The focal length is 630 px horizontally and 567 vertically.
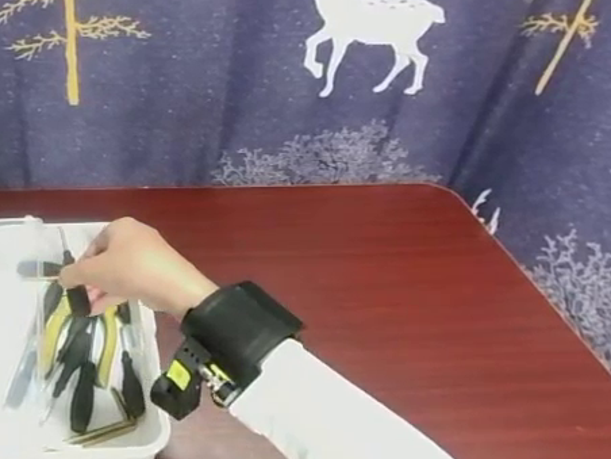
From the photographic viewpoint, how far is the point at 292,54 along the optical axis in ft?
2.441

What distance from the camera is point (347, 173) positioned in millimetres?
902

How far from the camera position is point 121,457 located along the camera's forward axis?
503 millimetres

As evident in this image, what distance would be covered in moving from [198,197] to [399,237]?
260 millimetres

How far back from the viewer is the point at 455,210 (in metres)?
0.937

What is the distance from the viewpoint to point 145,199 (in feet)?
2.738

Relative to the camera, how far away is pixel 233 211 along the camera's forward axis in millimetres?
883

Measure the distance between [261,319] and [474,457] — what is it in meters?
0.300

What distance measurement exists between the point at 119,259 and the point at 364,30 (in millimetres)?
463

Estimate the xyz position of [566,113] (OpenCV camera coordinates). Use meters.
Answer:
(0.271, -0.144, 0.786)

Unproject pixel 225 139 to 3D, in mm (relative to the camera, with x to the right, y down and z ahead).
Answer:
(-96, -124, 800)

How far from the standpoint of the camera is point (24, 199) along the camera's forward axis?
79.9cm

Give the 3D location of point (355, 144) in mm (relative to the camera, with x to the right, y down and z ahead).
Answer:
(63, -123, 871)

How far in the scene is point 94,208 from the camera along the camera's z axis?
32.93 inches

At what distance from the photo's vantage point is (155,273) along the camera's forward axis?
43.6 cm
